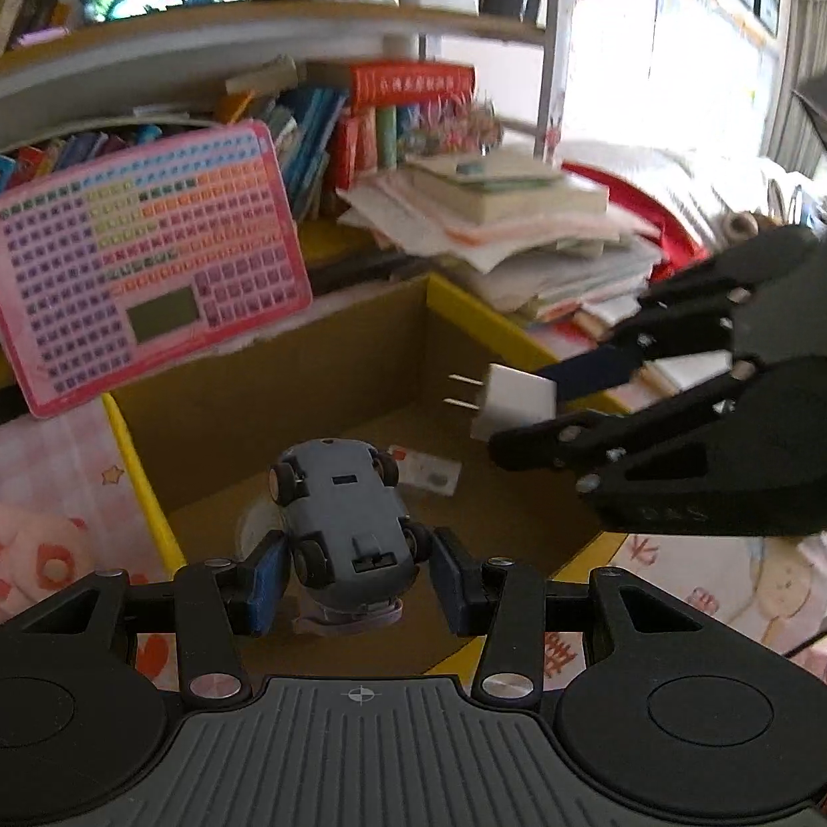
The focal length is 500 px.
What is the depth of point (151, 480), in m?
0.307
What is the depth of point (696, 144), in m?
1.405
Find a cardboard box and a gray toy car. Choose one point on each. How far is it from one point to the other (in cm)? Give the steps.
Cardboard box: pixel (367, 370), depth ≈ 36.4 cm
Gray toy car: pixel (360, 548), depth ≈ 14.2 cm
Difference across the image ≈ 7.4 cm
Depth difference = 36.4 - 14.2 = 22.2 cm
Distance = √(difference across the image² + depth difference²) = √(7.4² + 22.2²) = 23.4 cm
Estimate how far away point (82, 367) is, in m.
0.414
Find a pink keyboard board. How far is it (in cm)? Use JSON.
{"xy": [119, 264], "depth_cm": 41.1}
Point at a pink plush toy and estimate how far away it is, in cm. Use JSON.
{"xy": [11, 557], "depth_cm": 23.6}
